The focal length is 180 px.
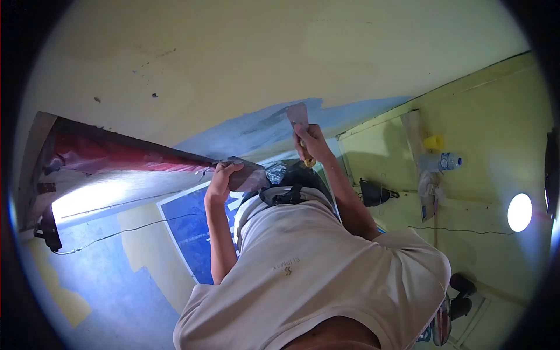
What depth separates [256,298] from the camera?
184 mm

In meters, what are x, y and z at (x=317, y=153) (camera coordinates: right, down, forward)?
(0.078, -0.052, 0.443)

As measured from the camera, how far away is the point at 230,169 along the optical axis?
1.388 feet

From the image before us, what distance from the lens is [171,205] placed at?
199.1 centimetres

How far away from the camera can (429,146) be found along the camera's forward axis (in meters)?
0.749

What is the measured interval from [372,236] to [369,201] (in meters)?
1.432

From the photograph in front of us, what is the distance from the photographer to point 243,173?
44.9 centimetres

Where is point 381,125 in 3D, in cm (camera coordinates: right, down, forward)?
(75.5, -38.0, 124.7)

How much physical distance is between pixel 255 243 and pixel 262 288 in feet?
0.366

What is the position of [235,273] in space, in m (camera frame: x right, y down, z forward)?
(-0.079, 0.156, 0.241)

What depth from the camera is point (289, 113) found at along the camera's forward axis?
405mm

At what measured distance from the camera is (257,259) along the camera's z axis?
0.835 feet

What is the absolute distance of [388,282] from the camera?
0.537ft

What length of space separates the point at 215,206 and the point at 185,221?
6.348 feet

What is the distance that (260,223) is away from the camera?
1.313 ft
